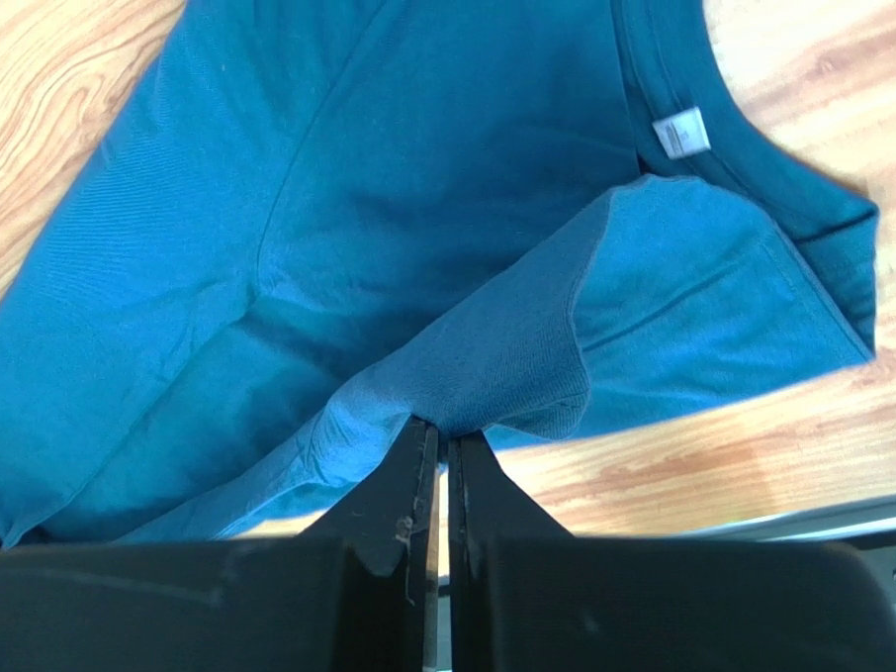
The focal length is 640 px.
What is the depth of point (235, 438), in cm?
39.5
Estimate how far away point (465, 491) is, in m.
0.097
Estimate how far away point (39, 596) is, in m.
0.033
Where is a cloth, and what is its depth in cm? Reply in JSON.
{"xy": [362, 239], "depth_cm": 27.8}
